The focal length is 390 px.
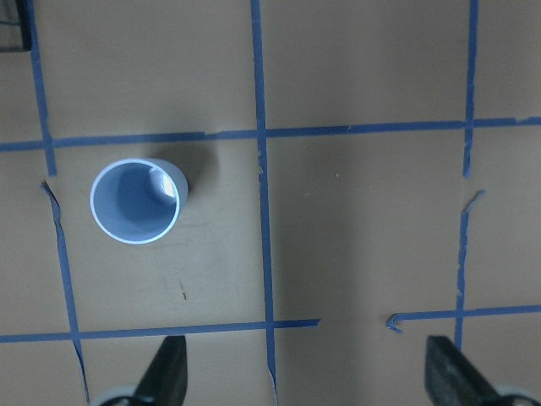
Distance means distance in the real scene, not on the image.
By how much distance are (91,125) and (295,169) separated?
206mm

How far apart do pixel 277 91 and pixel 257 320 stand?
247mm

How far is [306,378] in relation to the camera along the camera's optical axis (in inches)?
17.87

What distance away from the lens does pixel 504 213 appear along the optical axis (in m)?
0.414

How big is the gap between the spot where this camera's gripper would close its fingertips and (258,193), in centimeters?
25.3

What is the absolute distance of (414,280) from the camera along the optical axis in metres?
0.430

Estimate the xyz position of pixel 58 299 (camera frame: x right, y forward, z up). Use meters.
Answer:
(-0.234, 0.423, -0.106)

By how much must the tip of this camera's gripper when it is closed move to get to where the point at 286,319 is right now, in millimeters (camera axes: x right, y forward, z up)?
(2, 277, -72)

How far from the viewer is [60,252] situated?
411mm

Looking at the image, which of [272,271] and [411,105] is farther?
[272,271]

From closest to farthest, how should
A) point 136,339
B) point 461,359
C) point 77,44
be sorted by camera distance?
point 461,359 → point 77,44 → point 136,339

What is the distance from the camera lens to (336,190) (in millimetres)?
405

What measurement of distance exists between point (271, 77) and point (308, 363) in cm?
31.7

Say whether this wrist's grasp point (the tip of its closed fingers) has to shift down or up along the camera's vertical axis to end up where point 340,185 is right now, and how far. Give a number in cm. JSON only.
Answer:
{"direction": "up", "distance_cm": 7.6}

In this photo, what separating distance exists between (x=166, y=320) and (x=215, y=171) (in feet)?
0.577

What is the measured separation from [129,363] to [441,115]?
1.410 ft

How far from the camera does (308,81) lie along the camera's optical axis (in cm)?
37.8

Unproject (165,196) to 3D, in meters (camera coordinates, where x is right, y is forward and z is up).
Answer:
(-0.112, 0.402, 0.006)

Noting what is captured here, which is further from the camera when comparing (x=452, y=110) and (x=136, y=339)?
(x=136, y=339)

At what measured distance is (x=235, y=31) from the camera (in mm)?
367

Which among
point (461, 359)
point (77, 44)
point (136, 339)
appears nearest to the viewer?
point (461, 359)

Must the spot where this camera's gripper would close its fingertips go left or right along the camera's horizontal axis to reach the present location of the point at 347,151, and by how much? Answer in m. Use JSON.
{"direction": "right", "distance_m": 0.062}

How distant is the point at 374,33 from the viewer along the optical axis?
0.370 metres

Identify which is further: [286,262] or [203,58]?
[286,262]

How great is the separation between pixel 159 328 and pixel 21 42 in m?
0.318

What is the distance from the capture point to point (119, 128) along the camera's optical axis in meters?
0.385

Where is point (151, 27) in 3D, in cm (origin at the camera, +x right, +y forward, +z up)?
(-11.4, 36.4, 16.3)
